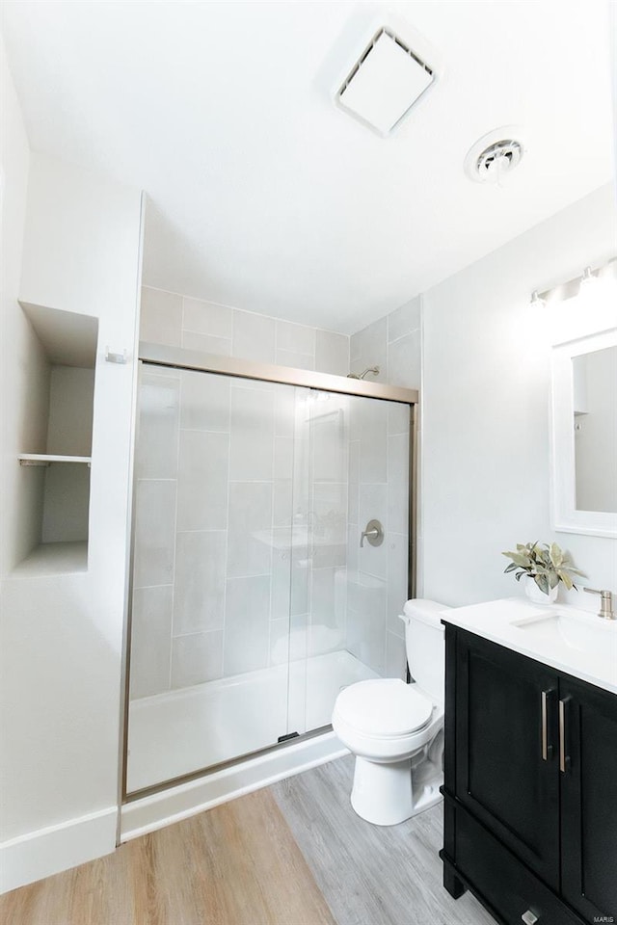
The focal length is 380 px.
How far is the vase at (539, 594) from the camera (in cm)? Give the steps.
Opposite edges: (523, 588), (558, 597)
Actual span ≈ 13.8 cm
Span in the image = √((558 - 523)² + (597 - 588)²) = 36 px
Depth = focal length · actual span / span in the image = 380 · 13.8 / 36 = 145.7 cm
